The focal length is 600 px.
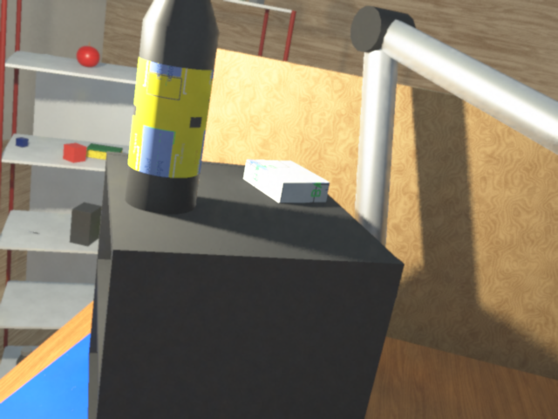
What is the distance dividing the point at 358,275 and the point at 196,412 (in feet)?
0.694

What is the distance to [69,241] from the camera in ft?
5.491

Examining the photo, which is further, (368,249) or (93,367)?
(93,367)

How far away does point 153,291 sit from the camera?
1.783ft

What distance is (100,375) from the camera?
1.832 ft

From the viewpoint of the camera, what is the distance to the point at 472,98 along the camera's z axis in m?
0.788

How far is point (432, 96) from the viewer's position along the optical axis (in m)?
1.030

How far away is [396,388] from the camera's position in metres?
0.974

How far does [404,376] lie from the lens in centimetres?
101.3

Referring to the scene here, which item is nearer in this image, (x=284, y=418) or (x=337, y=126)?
(x=284, y=418)

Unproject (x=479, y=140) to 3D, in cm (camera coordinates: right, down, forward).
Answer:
(34.3, -11.9, 103.4)

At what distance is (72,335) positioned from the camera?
956 mm

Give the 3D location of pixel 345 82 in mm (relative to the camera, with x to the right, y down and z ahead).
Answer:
(116, -221, 1052)

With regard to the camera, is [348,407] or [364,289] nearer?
[364,289]

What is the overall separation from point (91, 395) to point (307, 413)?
1.073ft

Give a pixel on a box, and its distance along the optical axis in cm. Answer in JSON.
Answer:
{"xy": [286, 182], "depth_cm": 72.5}

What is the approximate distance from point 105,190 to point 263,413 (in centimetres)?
37.6

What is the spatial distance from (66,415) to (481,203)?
2.441ft
